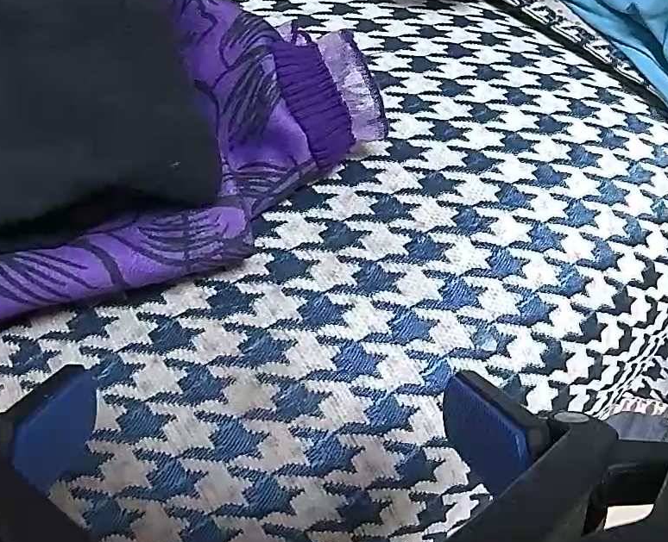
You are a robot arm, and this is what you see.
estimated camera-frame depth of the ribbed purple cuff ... 9.5 in
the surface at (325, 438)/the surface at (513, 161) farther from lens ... the surface at (513, 161)
